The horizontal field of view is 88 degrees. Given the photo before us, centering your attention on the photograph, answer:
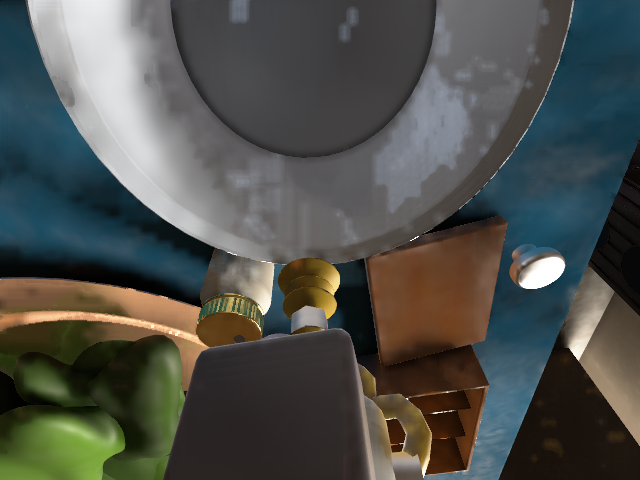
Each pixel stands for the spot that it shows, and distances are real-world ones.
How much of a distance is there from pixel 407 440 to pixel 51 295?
35.9cm

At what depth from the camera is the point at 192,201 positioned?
0.161m

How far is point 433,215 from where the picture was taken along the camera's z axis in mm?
158

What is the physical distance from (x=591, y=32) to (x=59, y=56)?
292 mm

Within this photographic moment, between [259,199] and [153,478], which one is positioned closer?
[259,199]

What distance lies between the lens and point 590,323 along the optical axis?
164.9 cm

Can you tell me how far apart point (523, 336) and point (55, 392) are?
0.523 m

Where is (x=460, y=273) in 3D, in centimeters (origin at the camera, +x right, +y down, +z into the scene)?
(13.6, 3.2, 32.3)

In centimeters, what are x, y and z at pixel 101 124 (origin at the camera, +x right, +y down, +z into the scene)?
(-8.3, -4.4, 12.8)

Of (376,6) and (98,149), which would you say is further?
(376,6)

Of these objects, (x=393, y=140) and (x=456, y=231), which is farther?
(x=456, y=231)

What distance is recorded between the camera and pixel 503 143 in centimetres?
13.7

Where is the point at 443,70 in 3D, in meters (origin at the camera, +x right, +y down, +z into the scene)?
(0.071, -0.098, 0.193)

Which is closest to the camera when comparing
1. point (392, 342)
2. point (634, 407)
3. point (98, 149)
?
point (98, 149)

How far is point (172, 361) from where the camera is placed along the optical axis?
0.312 m

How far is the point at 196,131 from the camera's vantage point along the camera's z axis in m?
0.200

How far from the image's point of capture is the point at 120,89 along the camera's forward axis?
0.141 meters

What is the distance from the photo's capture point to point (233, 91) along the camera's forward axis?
0.225m

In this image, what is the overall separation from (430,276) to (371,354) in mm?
163

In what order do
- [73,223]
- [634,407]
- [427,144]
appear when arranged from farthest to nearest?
1. [634,407]
2. [73,223]
3. [427,144]

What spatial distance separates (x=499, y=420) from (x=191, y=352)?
1.707 ft

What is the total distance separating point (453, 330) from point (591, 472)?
1.618 metres

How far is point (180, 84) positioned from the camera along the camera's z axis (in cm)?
20.3
